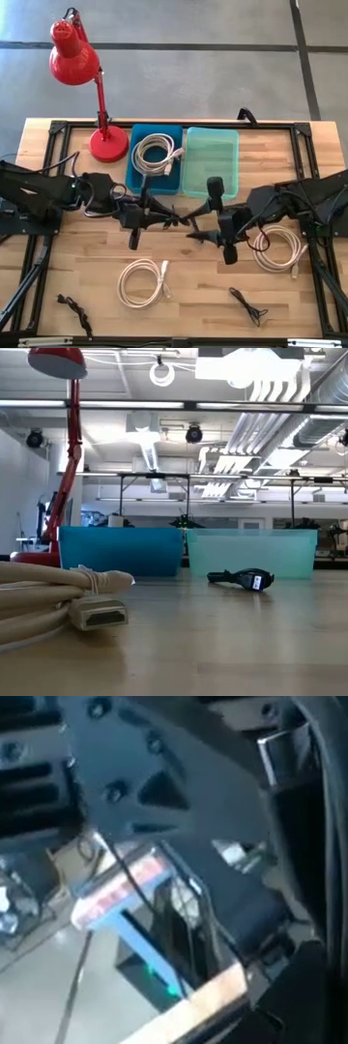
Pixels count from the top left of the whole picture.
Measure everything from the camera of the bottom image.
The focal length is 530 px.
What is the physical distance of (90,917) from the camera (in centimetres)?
167.0

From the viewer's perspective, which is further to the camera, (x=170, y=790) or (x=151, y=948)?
(x=151, y=948)

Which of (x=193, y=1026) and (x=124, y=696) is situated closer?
(x=124, y=696)

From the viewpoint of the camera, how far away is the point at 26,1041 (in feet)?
11.159

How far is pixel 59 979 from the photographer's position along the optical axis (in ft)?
12.777

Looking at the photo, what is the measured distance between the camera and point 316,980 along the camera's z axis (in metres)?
0.081

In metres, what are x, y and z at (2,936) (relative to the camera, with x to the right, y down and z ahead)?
(-1.444, 0.590, 5.049)

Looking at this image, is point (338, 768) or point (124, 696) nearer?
point (338, 768)

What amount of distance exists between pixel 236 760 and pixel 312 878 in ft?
0.128

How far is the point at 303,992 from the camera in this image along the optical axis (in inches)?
3.03

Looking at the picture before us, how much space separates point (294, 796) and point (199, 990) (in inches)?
28.41

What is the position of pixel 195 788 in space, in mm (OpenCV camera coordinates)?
(6, -21, 142)

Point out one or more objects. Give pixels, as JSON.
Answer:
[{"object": "black USB cable", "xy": [327, 799]}]

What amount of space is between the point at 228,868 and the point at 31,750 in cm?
42.6

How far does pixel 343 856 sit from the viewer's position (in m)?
0.086

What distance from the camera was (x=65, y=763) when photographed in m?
0.180

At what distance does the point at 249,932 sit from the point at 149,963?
121.0 centimetres

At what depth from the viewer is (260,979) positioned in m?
0.621
